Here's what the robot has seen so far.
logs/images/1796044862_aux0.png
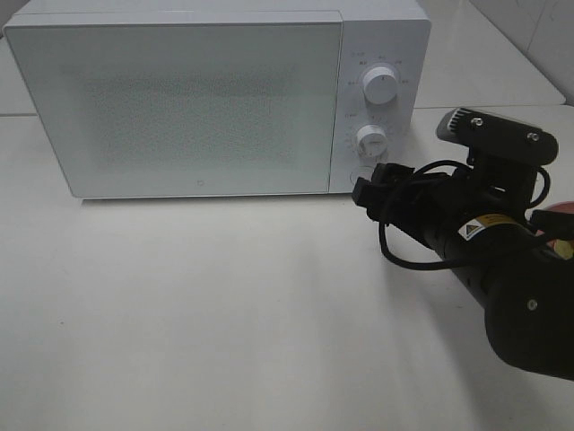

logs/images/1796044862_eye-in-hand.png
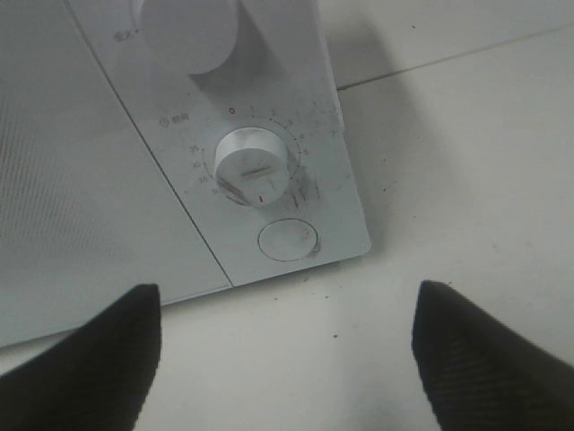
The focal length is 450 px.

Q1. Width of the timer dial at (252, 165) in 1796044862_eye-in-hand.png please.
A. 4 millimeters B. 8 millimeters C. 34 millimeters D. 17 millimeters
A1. C

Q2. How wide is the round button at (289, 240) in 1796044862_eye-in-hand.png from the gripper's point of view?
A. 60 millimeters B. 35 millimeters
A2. B

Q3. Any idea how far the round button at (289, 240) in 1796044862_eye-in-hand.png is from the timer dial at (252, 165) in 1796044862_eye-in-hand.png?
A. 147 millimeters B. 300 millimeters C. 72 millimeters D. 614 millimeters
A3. C

